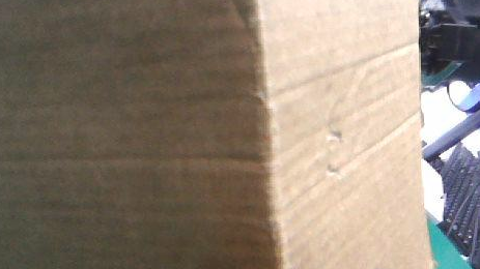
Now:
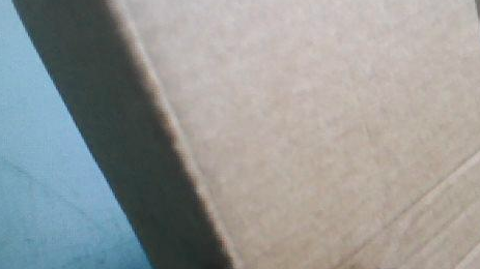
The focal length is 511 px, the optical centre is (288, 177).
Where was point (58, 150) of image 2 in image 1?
out of view
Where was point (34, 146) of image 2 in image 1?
out of view
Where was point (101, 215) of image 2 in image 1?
out of view
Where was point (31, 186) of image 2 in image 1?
out of view
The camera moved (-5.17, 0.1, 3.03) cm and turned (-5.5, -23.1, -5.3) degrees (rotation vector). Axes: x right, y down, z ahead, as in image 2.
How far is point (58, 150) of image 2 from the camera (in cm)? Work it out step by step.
In image 1: out of view, so can't triangulate
Depth by eye ≈ 35.9 cm
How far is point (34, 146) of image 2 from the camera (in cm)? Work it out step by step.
In image 1: out of view, so can't triangulate
Depth by eye ≈ 35.5 cm
